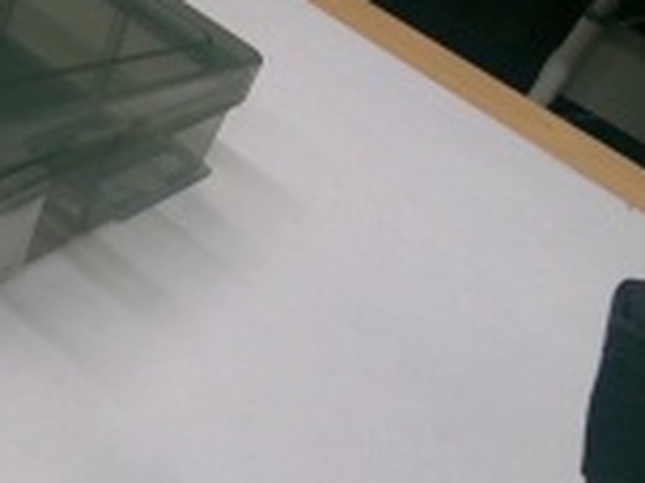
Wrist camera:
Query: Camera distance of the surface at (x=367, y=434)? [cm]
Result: 25.2 cm
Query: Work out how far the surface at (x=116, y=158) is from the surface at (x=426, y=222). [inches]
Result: 5.8 in
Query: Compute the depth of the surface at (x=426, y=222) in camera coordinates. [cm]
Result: 35.0 cm
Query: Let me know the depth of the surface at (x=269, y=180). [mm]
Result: 326 mm
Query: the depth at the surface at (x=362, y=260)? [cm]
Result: 31.3 cm
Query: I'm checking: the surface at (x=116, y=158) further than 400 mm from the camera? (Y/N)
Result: N
